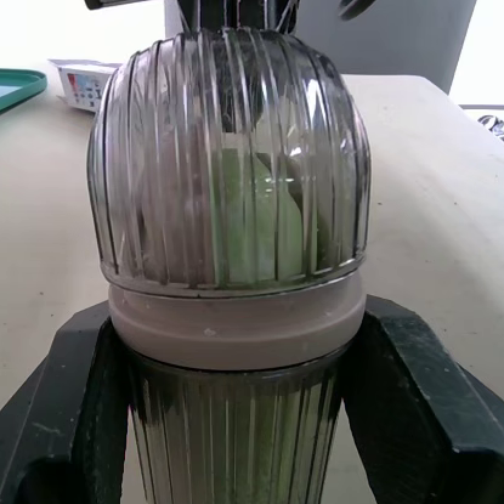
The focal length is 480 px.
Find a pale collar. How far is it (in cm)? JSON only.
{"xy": [231, 321], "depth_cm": 6.5}
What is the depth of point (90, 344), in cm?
7.2
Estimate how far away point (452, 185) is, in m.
0.302
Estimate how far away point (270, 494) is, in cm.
8.2
